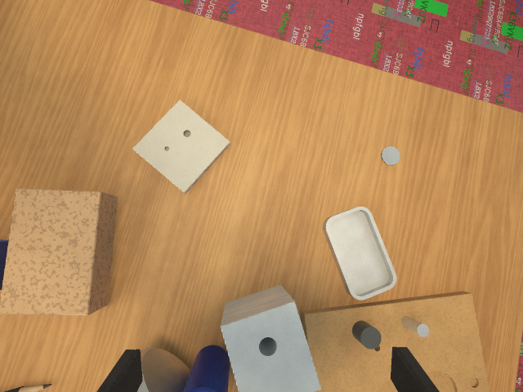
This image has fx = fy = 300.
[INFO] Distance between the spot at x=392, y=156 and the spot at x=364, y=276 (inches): 5.0 in
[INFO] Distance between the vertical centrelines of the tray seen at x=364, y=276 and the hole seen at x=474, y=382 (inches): 6.2 in
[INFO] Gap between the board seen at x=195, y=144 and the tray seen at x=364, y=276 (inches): 4.8 in
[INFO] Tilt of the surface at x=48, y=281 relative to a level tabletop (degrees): 0 deg
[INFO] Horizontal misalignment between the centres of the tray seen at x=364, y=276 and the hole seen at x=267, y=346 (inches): 4.5 in
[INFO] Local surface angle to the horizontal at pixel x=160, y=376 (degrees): 90 deg
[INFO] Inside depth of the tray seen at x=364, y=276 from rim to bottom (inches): 0.3 in
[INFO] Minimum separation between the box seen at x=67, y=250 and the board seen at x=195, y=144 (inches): 1.7 in
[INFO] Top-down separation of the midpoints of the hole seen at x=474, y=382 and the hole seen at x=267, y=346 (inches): 8.2 in
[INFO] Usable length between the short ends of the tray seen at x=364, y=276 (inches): 3.0 in
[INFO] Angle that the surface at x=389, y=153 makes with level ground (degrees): 0 deg
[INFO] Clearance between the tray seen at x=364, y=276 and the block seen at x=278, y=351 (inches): 2.3 in
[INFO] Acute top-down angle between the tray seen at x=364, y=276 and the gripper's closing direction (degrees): 71 deg
